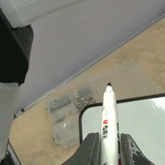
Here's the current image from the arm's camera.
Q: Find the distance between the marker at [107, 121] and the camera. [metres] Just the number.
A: 0.15
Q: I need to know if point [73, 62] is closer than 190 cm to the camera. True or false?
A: True.
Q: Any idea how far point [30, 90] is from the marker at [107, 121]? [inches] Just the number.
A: 30
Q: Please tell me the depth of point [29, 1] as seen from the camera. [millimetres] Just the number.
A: 348
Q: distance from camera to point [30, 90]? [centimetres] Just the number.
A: 89
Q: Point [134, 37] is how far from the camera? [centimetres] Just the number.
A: 94
